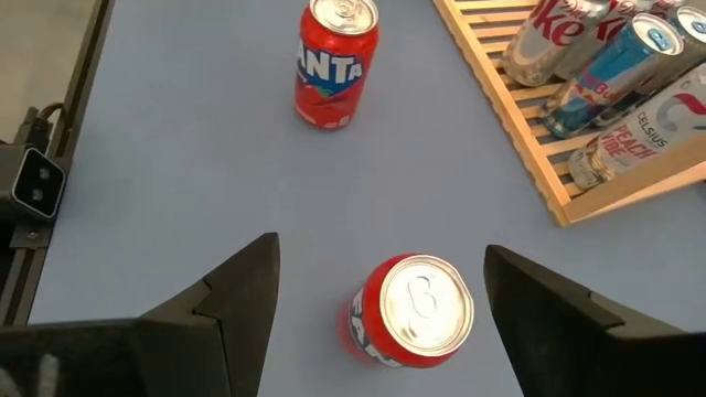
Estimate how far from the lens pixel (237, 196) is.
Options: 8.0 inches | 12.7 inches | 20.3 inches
12.7 inches
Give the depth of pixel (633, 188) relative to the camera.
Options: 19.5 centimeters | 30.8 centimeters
30.8 centimeters
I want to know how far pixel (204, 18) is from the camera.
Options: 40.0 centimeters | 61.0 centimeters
40.0 centimeters
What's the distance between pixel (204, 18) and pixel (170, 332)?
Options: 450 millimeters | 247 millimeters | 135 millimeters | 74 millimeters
450 millimeters
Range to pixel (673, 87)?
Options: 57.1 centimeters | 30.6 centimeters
30.6 centimeters
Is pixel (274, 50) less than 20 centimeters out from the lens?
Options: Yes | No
No
